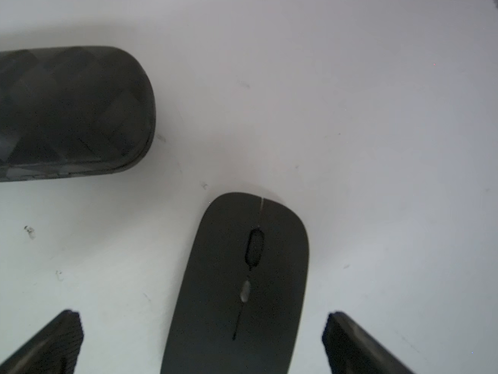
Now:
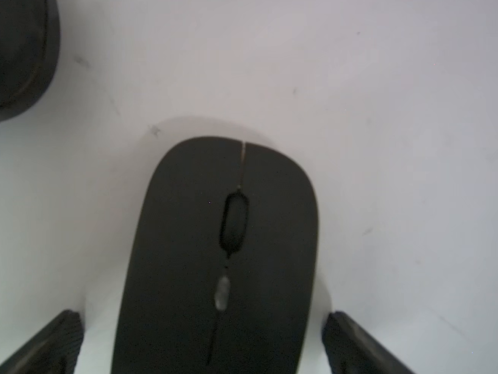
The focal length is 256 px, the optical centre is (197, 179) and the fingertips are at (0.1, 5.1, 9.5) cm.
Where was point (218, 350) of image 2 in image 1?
[239, 332]
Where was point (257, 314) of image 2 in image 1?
[266, 309]
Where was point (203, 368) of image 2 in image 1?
[230, 340]
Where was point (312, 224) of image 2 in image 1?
[305, 255]
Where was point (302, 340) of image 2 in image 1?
[296, 333]
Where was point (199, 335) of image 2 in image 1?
[228, 318]
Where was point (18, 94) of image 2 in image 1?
[131, 160]
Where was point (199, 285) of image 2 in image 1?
[230, 286]
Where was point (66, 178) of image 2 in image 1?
[144, 212]
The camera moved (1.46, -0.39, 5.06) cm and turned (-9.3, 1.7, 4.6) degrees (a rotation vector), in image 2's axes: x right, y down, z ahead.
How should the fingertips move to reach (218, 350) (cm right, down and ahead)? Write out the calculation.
Match in image 1: (239, 332)
Lens distortion: small
Corrected for the turn = (239, 332) rotated by (9.3, -1.7, -4.6) degrees = (238, 277)
Parallax in y = 277 - 350 = -73 px
Pixels from centre = 277 - 179 = 98 px
Depth = (focal length × move down - pixels from centre × move ahead) / parallax = (256 × (-0.39) - 98 × 5.06) / (-73) = (-99.84 - 495.88) / (-73) = -595.72 / (-73) = 8.2 cm
Right of the camera ≈ 0.7 cm
Down from the camera ≈ 5.1 cm
From the fingertips = (right, down, depth) - fingertips = (0.7, 5.1, 8.2) - (0.1, 5.1, 9.5) = (0.6, 0.0, -1.3) cm
Between the fingers? yes
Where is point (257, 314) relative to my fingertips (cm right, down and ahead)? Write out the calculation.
Match in image 1: (266, 309)
Lens distortion: small
Corrected for the turn = (266, 309) rotated by (9.3, -1.7, -4.6) degrees = (262, 255)
Parallax in y = 255 - 314 = -59 px
Pixels from centre = 255 - 179 = 76 px
Depth = (focal length × move down - pixels from centre × move ahead) / parallax = (256 × (-0.39) - 76 × 5.06) / (-59) = (-99.84 - 384.56) / (-59) = -484.4 / (-59) = 8.2 cm
Right of the camera ≈ 1.9 cm
Down from the camera ≈ 4.0 cm
From the fingertips = (right, down, depth) - fingertips = (1.9, 4.0, 8.2) - (0.1, 5.1, 9.5) = (1.8, -1.1, -1.3) cm
Between the fingers? maybe
